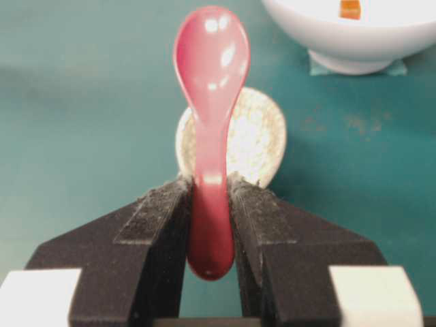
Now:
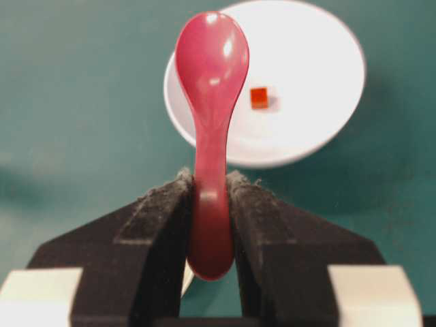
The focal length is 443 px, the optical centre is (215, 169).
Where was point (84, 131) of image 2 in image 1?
[138, 45]
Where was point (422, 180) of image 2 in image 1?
out of view
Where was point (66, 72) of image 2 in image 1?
out of view
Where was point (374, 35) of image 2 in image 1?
out of view
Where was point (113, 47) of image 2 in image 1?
out of view
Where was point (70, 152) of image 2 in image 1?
[119, 62]
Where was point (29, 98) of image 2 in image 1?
[78, 15]
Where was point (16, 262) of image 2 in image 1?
[37, 159]
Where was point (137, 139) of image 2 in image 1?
hidden
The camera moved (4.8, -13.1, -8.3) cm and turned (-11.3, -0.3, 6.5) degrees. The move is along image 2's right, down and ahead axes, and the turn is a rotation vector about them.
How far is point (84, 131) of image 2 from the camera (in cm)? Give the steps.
Same point in image 1: (138, 45)
Lens distortion: small
Corrected for the turn = (138, 45) rotated by (11.3, 0.3, -6.5) degrees = (115, -45)
Parallax in y = -45 - 131 = -176 px
Pixels from centre = -45 - 169 = -214 px
Depth = (focal length * move down - pixels from centre * move ahead) / parallax = (443 * (-13.1) - (-214) * (-8.3)) / (-176) = (-5803.3 - 1776.2) / (-176) = -7579.5 / (-176) = 43.1 cm
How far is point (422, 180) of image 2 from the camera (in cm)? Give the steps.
Same point in image 1: out of view, so can't triangulate
Depth by eye ~ 35.7 cm
